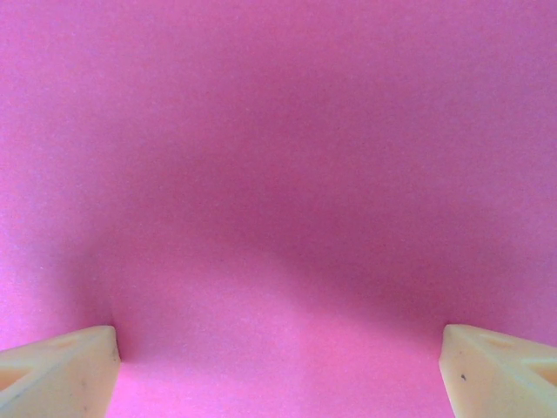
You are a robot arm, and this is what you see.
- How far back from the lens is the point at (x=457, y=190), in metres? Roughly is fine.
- 0.08 m
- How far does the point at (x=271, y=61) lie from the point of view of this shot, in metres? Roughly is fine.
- 0.07 m
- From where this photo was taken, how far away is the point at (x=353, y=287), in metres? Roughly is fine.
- 0.08 m
